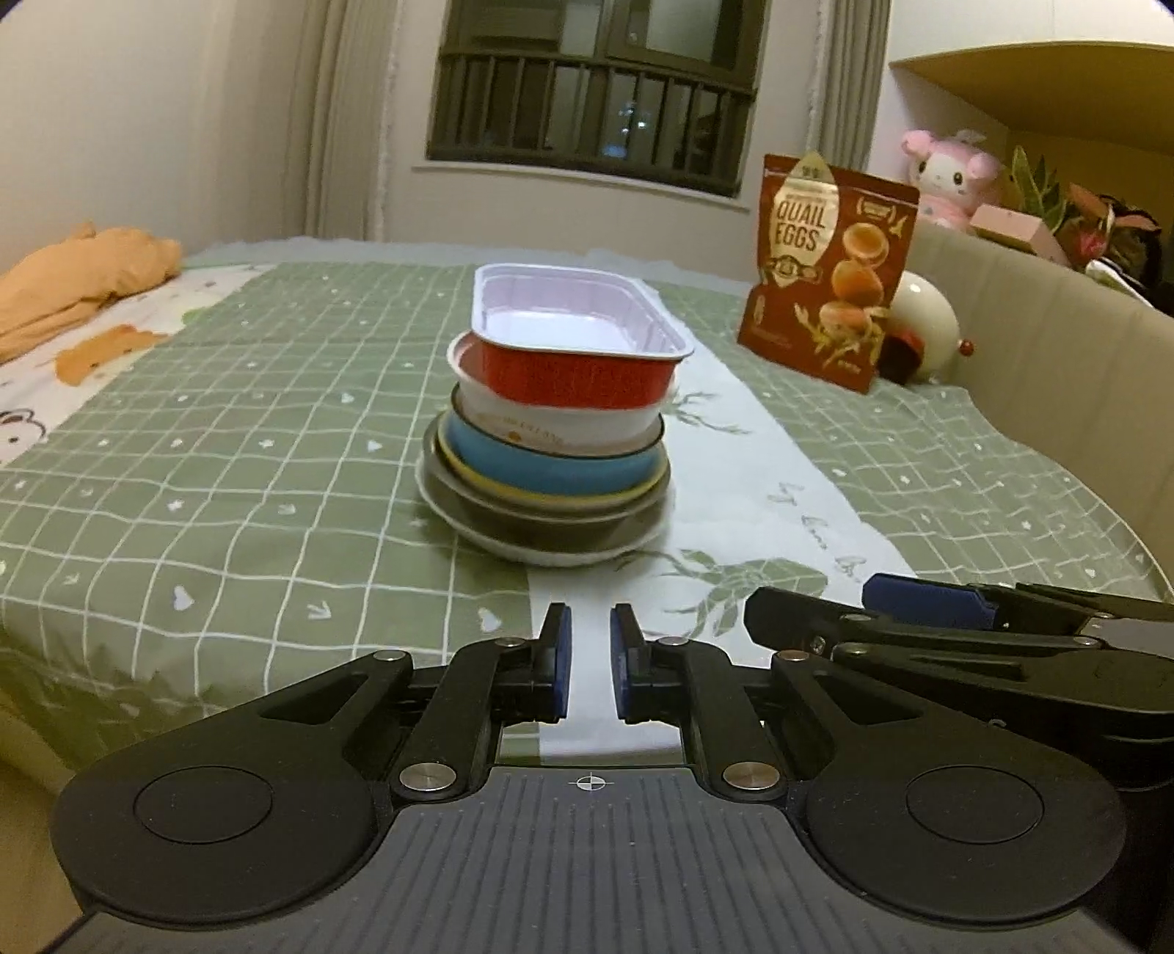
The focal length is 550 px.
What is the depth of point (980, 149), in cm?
108.3
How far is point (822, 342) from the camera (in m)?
0.802
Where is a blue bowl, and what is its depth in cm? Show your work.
Pixel: (536, 472)
Edge pixels: (447, 442), (655, 475)
Size in pixels = sqrt((655 - 447)**2 + (475 - 442)**2) = 211 px
Real size ~ 13.2 cm
Depth = focal length * real size / size in pixels = 550 * 13.2 / 211 = 34.4 cm
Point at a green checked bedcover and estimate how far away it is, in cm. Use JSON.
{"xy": [221, 531], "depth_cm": 31.7}
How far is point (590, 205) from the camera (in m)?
2.166
